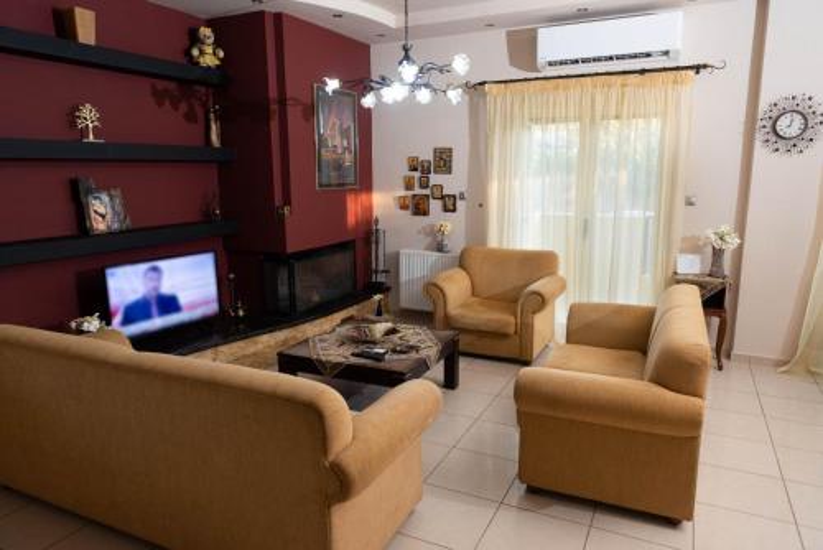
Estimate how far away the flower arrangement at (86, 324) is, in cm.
356.2
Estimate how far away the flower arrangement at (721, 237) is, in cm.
447.7
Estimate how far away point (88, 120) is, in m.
3.846
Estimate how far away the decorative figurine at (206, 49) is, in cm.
457.0
